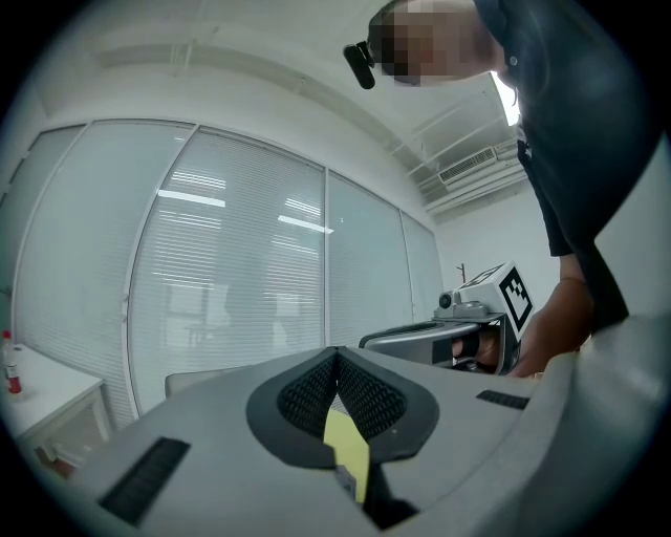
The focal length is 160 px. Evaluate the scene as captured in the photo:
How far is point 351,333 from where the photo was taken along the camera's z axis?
42.78 inches

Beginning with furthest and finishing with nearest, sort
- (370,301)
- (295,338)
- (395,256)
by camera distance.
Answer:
(395,256) → (370,301) → (295,338)

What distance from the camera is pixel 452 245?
7.613 ft

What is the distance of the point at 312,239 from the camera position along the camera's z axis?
1.075 meters

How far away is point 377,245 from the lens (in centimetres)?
146.1

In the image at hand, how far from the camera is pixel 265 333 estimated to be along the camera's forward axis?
30.70 inches

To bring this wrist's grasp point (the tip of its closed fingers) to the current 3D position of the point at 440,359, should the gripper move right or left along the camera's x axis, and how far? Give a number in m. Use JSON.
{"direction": "right", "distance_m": 0.080}

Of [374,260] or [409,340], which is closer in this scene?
[409,340]

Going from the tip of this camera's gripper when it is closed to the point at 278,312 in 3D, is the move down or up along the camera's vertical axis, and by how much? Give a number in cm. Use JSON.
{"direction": "down", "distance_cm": 18.9}

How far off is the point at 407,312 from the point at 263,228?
1.515 m

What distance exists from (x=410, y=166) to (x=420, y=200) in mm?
664

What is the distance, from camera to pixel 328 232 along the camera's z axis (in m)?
1.160

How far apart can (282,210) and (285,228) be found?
130mm

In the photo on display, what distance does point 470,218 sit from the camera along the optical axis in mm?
2146

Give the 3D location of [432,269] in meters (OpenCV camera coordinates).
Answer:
(1.440, -0.002, 2.123)

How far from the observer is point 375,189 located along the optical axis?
1677 millimetres

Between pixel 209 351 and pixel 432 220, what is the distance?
3.353 m

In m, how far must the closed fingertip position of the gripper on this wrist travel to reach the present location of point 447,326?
0.102

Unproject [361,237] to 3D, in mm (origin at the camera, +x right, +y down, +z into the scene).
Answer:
(228, -276, 1352)

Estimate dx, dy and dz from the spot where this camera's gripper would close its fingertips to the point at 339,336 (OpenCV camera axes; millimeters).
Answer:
(20, 403, 915)

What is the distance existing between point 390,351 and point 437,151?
10.208ft

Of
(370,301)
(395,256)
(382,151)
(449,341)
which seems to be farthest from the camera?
(382,151)

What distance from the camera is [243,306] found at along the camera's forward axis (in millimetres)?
744

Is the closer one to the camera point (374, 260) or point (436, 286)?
point (374, 260)

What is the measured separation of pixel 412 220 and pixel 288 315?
2035mm

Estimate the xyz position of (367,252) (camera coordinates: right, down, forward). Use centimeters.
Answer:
(28.2, -14.8, 135.5)

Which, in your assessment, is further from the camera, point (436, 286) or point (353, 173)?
point (436, 286)
